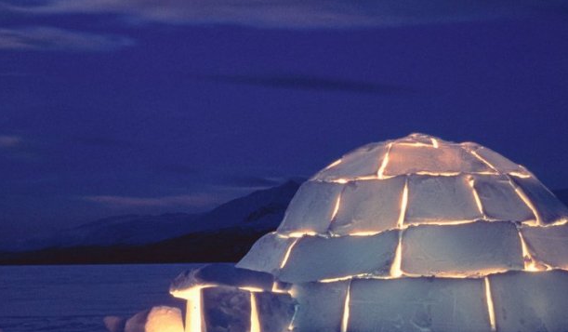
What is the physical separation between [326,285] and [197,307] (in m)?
1.70

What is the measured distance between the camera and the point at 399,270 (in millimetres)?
12721

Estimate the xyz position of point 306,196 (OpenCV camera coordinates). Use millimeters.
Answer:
(315, 437, 14415)

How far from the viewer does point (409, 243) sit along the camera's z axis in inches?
508

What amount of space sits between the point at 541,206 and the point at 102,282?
27345mm

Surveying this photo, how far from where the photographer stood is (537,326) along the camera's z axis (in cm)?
1259

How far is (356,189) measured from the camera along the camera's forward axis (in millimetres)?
13808

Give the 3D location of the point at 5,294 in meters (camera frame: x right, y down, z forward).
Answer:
(-8.38, 3.86, 29.91)

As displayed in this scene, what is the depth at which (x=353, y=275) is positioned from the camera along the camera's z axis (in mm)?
12841

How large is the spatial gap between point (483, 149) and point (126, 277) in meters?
31.4

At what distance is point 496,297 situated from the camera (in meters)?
12.6

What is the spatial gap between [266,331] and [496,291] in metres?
2.89

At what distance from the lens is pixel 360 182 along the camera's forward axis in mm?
13867

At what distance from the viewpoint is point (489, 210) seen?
43.5ft

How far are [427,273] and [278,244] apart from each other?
2.44m

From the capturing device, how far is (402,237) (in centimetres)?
1297

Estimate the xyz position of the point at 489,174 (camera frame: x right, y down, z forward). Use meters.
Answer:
(2.78, 0.11, 13.89)

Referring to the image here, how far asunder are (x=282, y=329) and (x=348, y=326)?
0.86 m
